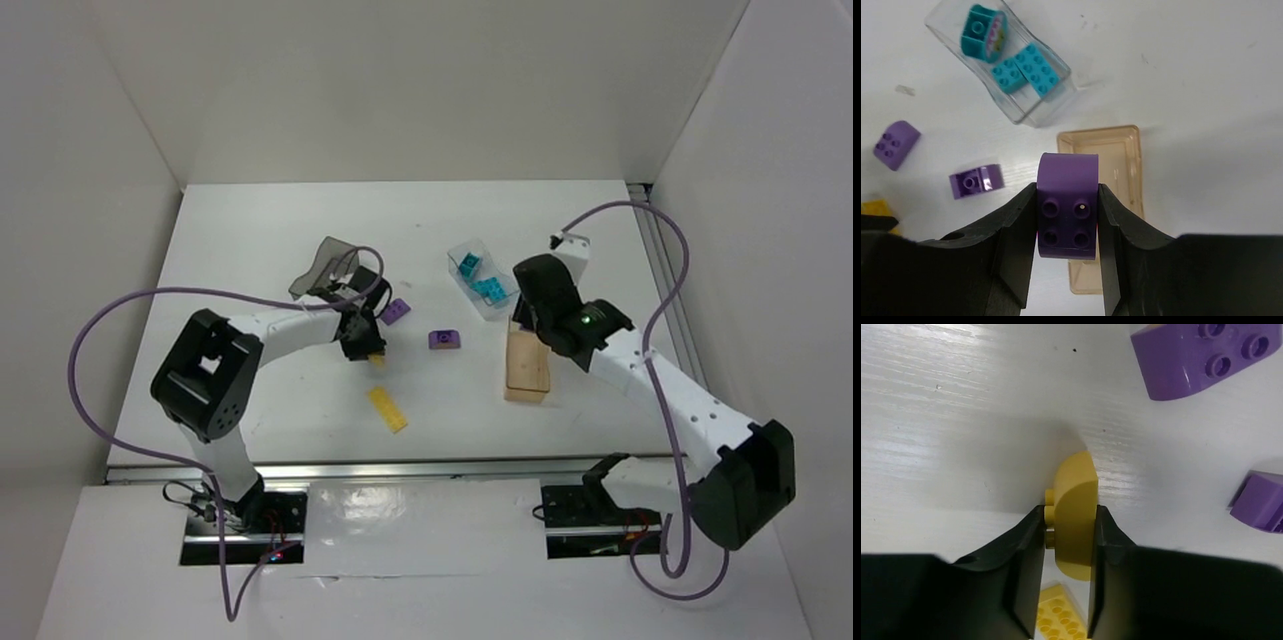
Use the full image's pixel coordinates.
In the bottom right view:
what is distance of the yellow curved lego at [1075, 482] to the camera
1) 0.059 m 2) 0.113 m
2) 0.113 m
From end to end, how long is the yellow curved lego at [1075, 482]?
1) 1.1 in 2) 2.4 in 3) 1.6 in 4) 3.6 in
2) 2.4 in
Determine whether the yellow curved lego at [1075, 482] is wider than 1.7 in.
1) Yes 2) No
2) No
